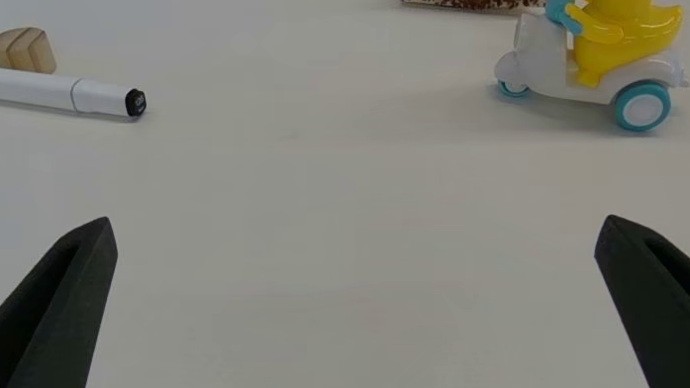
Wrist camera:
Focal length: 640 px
1. Which one is less deep in the scene, the surface at x=38, y=380 or the surface at x=53, y=135?
surface at x=38, y=380
2. Under 10 cm from the camera, the surface at x=441, y=179? Write 1 for yes and 0 for no.
0
3. For this image, is the surface at x=347, y=164 less than 16 cm away from the camera? Write 1 for yes and 0 for no.
0
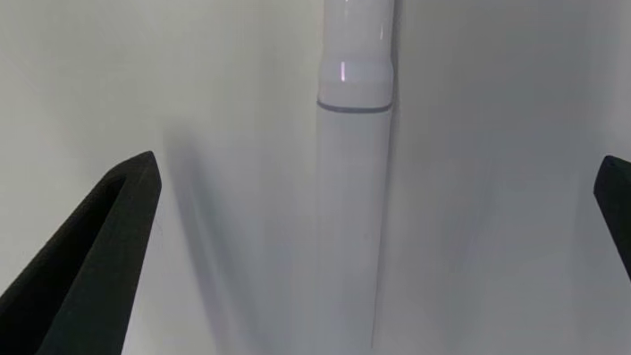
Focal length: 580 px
4. Which one is less deep in the scene, the surface at x=577, y=162 or the surface at x=436, y=300?
surface at x=577, y=162
5. Under 19 cm from the camera, the surface at x=623, y=209? Write 1 for yes and 0 for no.
1
6. For this image, is the surface at x=371, y=310 less than 10 cm away from the camera? Write 1 for yes and 0 for no.
0
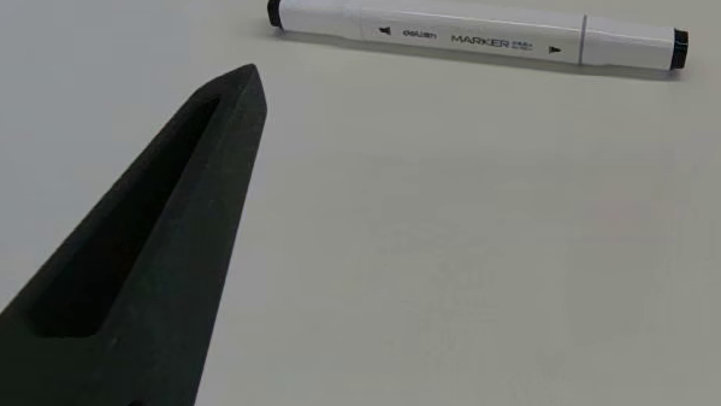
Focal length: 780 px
7. Which one is less deep in the scene, the surface at x=353, y=240 or the surface at x=125, y=294?
surface at x=125, y=294
8. Under 50 cm from the camera, the surface at x=508, y=82? Write 1 for yes and 0 for no.
1
9. For this image, is the surface at x=447, y=127 less than 20 cm away from the camera? Write 1 for yes and 0 for no.
0
